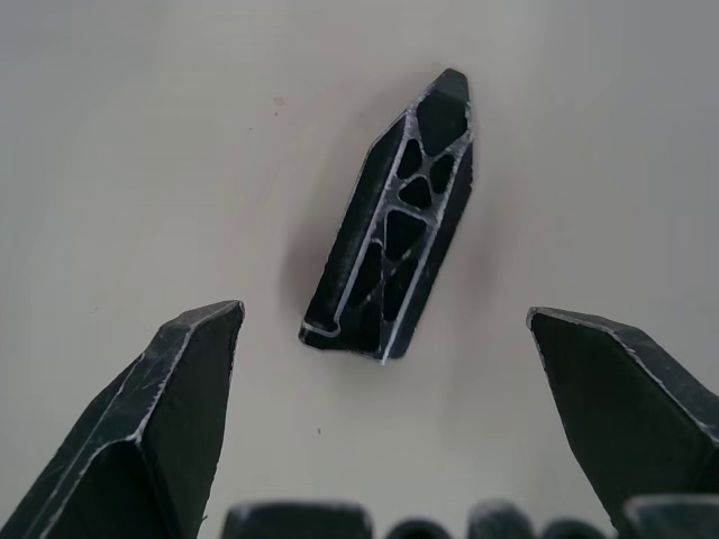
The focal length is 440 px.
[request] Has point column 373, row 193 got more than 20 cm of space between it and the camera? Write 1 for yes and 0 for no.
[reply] 0
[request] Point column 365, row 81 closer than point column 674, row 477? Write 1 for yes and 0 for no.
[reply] 0
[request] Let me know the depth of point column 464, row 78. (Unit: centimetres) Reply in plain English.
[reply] The camera is 10.7 cm from point column 464, row 78.
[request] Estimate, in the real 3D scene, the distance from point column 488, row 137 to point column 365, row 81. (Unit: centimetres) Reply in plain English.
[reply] About 3.3 cm.
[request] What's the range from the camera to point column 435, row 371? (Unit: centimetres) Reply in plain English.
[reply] Point column 435, row 371 sits about 10.8 cm away.
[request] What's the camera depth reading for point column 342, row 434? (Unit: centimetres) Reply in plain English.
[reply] Its depth is about 10.7 cm.
